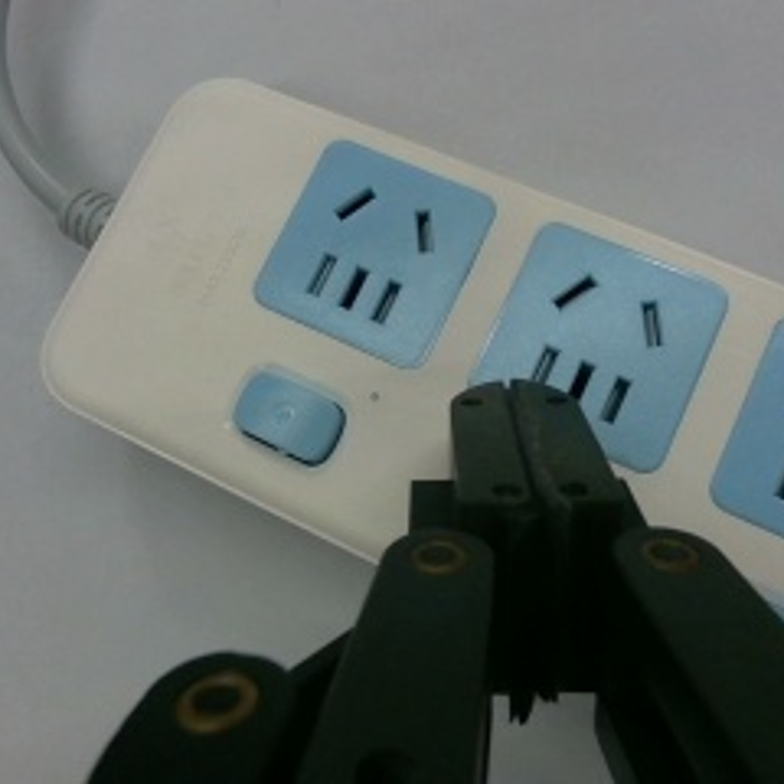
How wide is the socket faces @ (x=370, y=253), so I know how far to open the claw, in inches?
1.3 inches
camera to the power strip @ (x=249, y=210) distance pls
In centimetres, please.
12.8 centimetres
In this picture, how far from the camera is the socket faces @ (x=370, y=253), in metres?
0.124 metres
